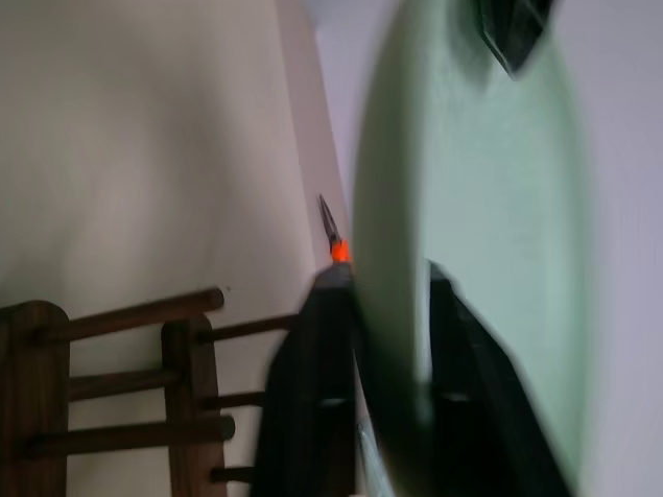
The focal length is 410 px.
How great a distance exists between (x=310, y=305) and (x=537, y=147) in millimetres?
145

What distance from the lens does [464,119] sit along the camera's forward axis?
140 mm

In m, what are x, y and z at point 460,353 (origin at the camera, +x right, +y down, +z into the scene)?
(0.021, 0.017, 0.066)

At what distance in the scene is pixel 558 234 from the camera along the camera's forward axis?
0.667 feet

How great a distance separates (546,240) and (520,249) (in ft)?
0.08

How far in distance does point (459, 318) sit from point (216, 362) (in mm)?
223

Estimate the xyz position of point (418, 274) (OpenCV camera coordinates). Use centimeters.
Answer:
(1.4, 0.4, 6.9)

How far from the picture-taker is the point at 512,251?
17.8 centimetres

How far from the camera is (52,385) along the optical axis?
0.476 ft

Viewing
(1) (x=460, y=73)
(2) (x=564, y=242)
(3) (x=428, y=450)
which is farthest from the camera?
(2) (x=564, y=242)

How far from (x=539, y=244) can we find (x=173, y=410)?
0.20m

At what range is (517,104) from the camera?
158 mm

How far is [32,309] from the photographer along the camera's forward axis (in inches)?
5.78

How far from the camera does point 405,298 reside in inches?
2.70

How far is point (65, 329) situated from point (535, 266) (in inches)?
7.82

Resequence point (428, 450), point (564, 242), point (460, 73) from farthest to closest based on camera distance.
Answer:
point (564, 242), point (460, 73), point (428, 450)

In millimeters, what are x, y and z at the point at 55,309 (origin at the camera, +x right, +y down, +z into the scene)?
(-105, 23, 155)

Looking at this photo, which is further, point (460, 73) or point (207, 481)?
point (207, 481)

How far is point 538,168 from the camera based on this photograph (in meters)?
0.18

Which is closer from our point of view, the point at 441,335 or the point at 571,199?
the point at 441,335

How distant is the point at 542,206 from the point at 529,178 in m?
0.02

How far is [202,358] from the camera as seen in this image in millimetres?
230

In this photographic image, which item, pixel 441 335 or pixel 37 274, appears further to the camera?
pixel 37 274
